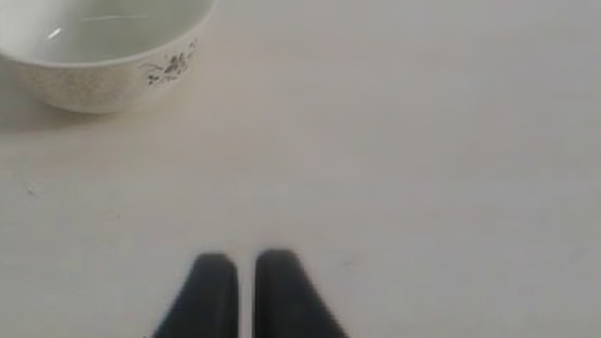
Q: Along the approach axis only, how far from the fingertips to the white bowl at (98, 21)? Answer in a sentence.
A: Projected onto the approach axis, the distance from the fingertips to the white bowl at (98, 21) comes to 35.8 cm.
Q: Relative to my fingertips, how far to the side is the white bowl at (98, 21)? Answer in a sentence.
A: Centering the tool tip on the white bowl at (98, 21) calls for a sideways translation of 8.5 cm left.
